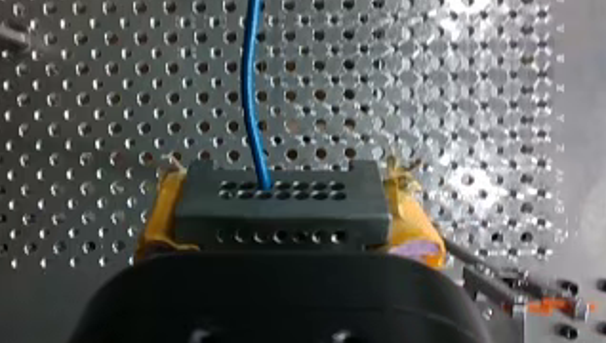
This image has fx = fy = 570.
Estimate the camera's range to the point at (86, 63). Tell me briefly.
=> The point at (86, 63) is at a depth of 15.2 inches.
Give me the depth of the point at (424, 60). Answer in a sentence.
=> In this image, the depth of the point at (424, 60) is roughly 15.8 inches.
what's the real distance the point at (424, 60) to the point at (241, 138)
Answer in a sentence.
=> A string stretched from the point at (424, 60) to the point at (241, 138) would measure 5.4 inches.
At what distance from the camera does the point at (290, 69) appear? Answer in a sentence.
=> Looking through the camera, the point at (290, 69) is about 15.6 inches away.
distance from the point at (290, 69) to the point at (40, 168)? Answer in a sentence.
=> The direct distance between the point at (290, 69) and the point at (40, 168) works out to 7.3 inches.
